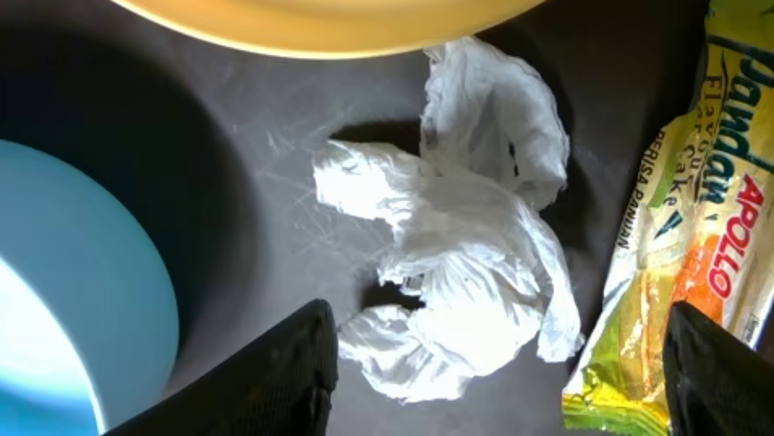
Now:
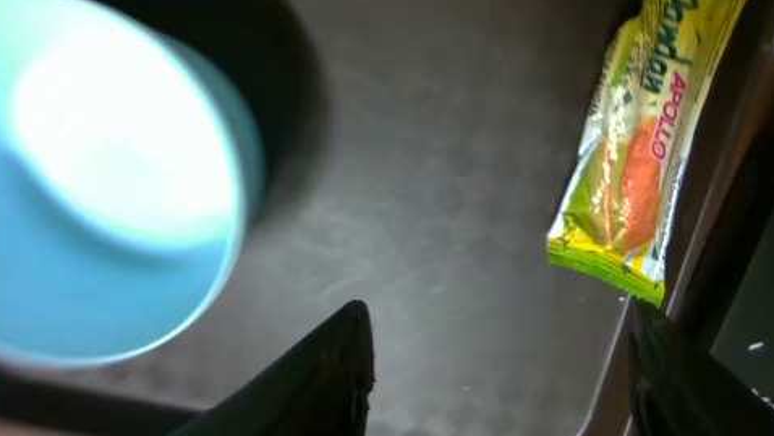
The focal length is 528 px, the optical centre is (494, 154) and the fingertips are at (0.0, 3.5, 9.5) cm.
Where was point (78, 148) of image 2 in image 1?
out of view
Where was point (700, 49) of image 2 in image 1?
out of view
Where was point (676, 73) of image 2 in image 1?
[748, 179]
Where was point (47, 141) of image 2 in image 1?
out of view
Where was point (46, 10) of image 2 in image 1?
out of view
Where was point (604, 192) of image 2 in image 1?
[642, 332]
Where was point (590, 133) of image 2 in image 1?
[620, 269]
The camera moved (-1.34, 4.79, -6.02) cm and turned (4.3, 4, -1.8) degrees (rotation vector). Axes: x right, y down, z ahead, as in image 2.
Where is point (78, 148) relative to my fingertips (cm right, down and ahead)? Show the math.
Match in image 1: out of view, so can't triangulate
Estimated depth ~ 20.3 cm
Right of the camera ~ -16.2 cm
Down from the camera ~ -0.3 cm
Offset = (right, down, depth) - fingertips = (-16.2, -0.3, 20.3) - (0.0, 3.5, 9.5) = (-16.2, -3.8, 10.8) cm
Is that point where the fingertips would close? no
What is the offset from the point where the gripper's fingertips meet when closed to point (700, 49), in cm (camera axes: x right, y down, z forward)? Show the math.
Match in image 1: out of view, so can't triangulate
Estimated depth ~ 18.7 cm
Right of the camera = (x - centre x) * depth / focal length = (700 - 494) * 18.7 / 528 = 7.3 cm
Down from the camera = (y - centre y) * depth / focal length = (49 - 154) * 18.7 / 528 = -3.7 cm
Offset = (right, down, depth) - fingertips = (7.3, -3.7, 18.7) - (0.0, 3.5, 9.5) = (7.3, -7.2, 9.2) cm
Is that point where the fingertips would close? no
